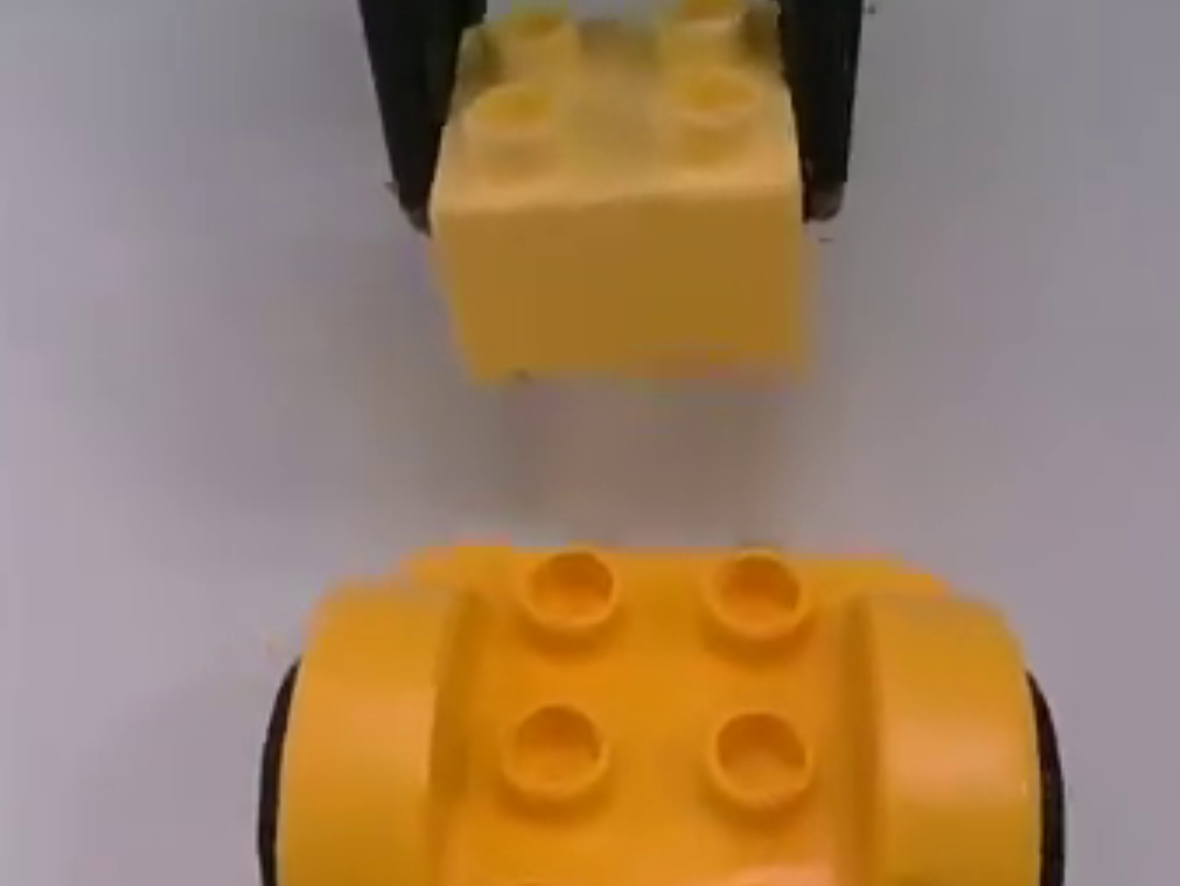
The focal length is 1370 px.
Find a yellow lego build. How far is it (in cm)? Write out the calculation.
Position in the image: (618, 173)
Endpoints: (432, 194), (799, 172)
Apparent size = sqrt((799 - 432)**2 + (194 - 172)**2) = 368 px
Actual size ~ 3.2 cm
Depth = focal length * actual size / apparent size = 1370 * 3.2 / 368 = 11.9 cm
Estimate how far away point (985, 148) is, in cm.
19.3
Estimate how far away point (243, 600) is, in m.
0.150
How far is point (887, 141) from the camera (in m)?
0.195
